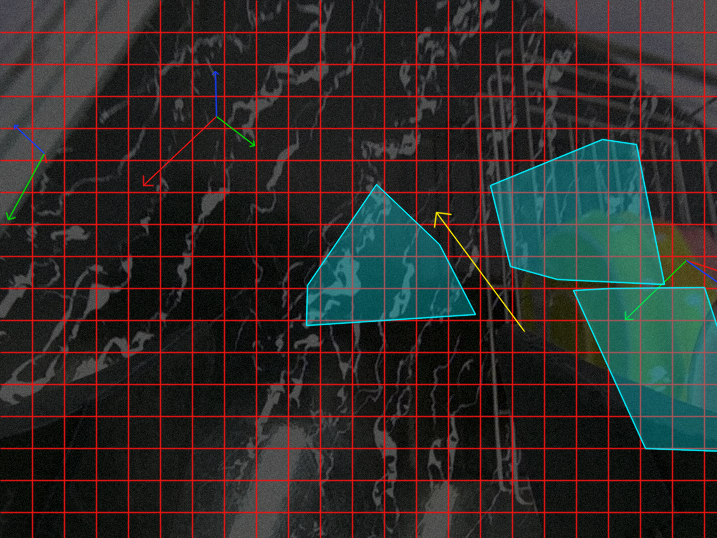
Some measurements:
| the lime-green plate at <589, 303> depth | 0.32 metres. |
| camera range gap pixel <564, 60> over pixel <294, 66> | 0.13 metres. |
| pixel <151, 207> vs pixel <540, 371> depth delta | 0.26 metres. |
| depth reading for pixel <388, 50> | 0.48 metres. |
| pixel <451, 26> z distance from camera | 0.51 metres. |
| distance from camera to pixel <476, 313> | 0.45 metres. |
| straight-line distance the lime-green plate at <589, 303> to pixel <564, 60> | 0.38 metres. |
